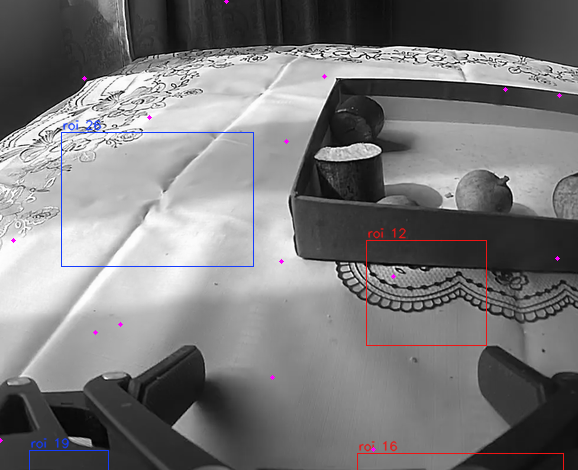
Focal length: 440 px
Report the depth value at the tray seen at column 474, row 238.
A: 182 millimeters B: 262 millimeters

A

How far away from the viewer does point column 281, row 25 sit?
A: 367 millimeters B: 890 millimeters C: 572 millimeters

B

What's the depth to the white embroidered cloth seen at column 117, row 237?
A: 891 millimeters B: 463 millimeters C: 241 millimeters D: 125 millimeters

C

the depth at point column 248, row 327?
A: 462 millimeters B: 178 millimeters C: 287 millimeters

B

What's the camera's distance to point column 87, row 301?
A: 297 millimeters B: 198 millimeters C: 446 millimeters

B

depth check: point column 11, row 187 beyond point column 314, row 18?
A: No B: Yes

A

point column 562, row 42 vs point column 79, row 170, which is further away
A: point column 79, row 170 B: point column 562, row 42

B

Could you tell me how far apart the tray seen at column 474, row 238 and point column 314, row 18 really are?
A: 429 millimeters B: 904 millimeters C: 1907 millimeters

B

